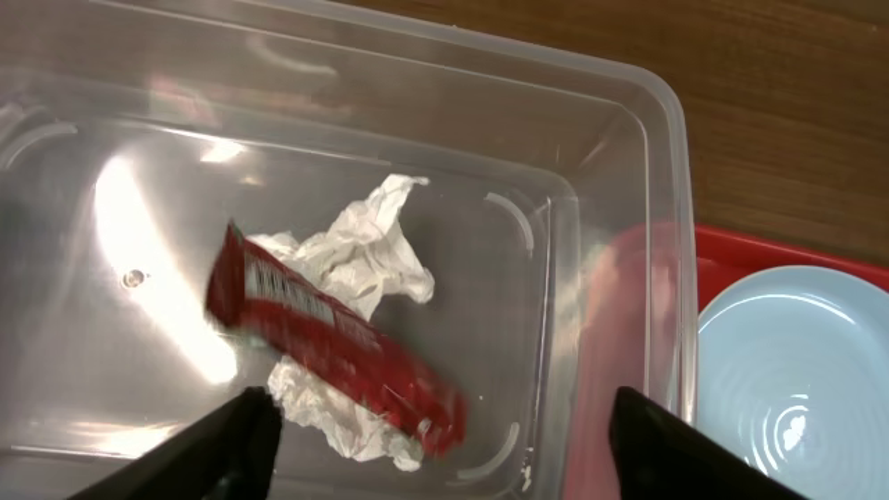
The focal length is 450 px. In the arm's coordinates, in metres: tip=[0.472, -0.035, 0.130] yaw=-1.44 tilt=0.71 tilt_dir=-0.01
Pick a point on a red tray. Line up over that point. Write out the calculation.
Red tray: at (736, 254)
Going straight down, the gripper lands at: (414, 389)
Error right in the image ≈ 0.184 m
Error up in the image ≈ 0.074 m
Image right, in the arm's axes = (cos(yaw), sin(yaw)) = (cos(-1.44), sin(-1.44)) = (0.130, -0.991)
Image up, in the arm's axes = (-sin(yaw), cos(yaw)) = (0.991, 0.130)
Move = error right × image right + error up × image up = 0.184 × (0.130, -0.991) + 0.074 × (0.991, 0.130) = (0.097, -0.173) m
Goal = tip + move = (0.472, -0.035) + (0.097, -0.173) = (0.569, -0.208) m
Length of the move = √(0.097² + (-0.173)²) = 0.198 m
Lined up to begin with (within 0.02 m)? 0.198 ≥ 0.02, so no
